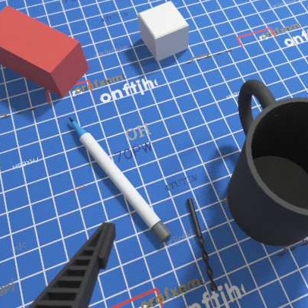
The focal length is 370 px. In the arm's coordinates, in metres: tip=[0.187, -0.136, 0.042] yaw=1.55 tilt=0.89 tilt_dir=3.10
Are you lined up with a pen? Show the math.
Pen: at (123, 183)
Spot straight below the gripper: (213, 268)
Error right in the picture ~ -0.067 m
Error up in the picture ~ 0.056 m
Picture right, in the arm's axes = (cos(yaw), sin(yaw)) = (cos(1.55), sin(1.55)) = (0.021, 1.000)
Picture up, in the arm's axes = (-sin(yaw), cos(yaw)) = (-1.000, 0.021)
Move = error right * picture right + error up * picture up = -0.067 * (0.021, 1.000) + 0.056 * (-1.000, 0.021) = (-0.057, -0.066) m
New position = tip + move = (0.187, -0.136) + (-0.057, -0.066) = (0.130, -0.202) m
Length of the move = sqrt((-0.057)**2 + (-0.066)**2) = 0.087 m
Lined up (within 0.02 m)? 0.087 >= 0.02, so no
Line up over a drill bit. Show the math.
Drill bit: at (201, 242)
Spot straight below the gripper: (213, 268)
Error right in the picture ~ -0.009 m
Error up in the picture ~ 0.017 m
Picture right, in the arm's axes = (cos(yaw), sin(yaw)) = (cos(1.55), sin(1.55)) = (0.021, 1.000)
Picture up, in the arm's axes = (-sin(yaw), cos(yaw)) = (-1.000, 0.021)
Move = error right * picture right + error up * picture up = -0.009 * (0.021, 1.000) + 0.017 * (-1.000, 0.021) = (-0.017, -0.009) m
New position = tip + move = (0.187, -0.136) + (-0.017, -0.009) = (0.170, -0.145) m
Length of the move = sqrt((-0.017)**2 + (-0.009)**2) = 0.019 m
Lined up already (within 0.02 m)? 0.019 < 0.02, so yes
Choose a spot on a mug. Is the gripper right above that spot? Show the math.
Mug: at (295, 166)
Spot straight below the gripper: (213, 268)
Error right in the picture ~ 0.064 m
Error up in the picture ~ 0.075 m
Picture right, in the arm's axes = (cos(yaw), sin(yaw)) = (cos(1.55), sin(1.55)) = (0.021, 1.000)
Picture up, in the arm's axes = (-sin(yaw), cos(yaw)) = (-1.000, 0.021)
Move = error right * picture right + error up * picture up = 0.064 * (0.021, 1.000) + 0.075 * (-1.000, 0.021) = (-0.074, 0.066) m
New position = tip + move = (0.187, -0.136) + (-0.074, 0.066) = (0.113, -0.070) m
Length of the move = sqrt((-0.074)**2 + 0.066**2) = 0.099 m
Lined up (within 0.02 m)? 0.099 >= 0.02, so no
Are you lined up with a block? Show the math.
Block: at (34, 51)
Spot straight below the gripper: (213, 268)
Error right in the picture ~ -0.143 m
Error up in the picture ~ 0.152 m
Picture right, in the arm's axes = (cos(yaw), sin(yaw)) = (cos(1.55), sin(1.55)) = (0.021, 1.000)
Picture up, in the arm's axes = (-sin(yaw), cos(yaw)) = (-1.000, 0.021)
Move = error right * picture right + error up * picture up = -0.143 * (0.021, 1.000) + 0.152 * (-1.000, 0.021) = (-0.155, -0.140) m
New position = tip + move = (0.187, -0.136) + (-0.155, -0.140) = (0.032, -0.276) m
Length of the move = sqrt((-0.155)**2 + (-0.140)**2) = 0.209 m
Lined up (within 0.02 m)? 0.209 >= 0.02, so no
